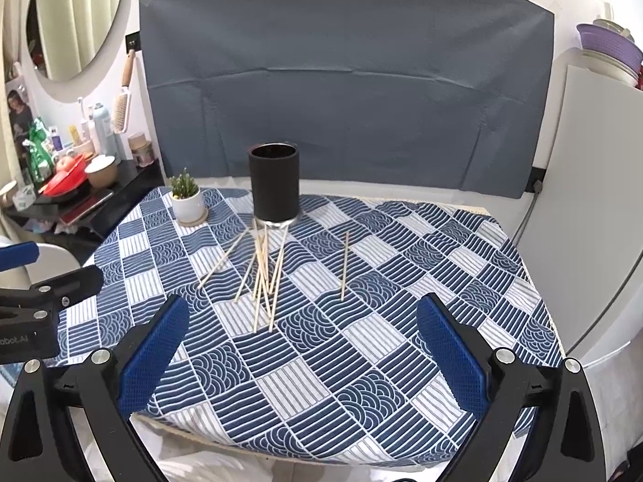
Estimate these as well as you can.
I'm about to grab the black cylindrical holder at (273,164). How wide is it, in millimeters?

My estimate is 98 millimeters.

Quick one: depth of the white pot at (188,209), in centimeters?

Roughly 59.9 centimeters from the viewpoint.

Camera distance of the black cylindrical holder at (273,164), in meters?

Depth: 0.537 meters.

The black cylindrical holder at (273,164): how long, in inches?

Best guess, 6.9 inches.

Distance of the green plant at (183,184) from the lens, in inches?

Roughly 23.3 inches from the viewpoint.

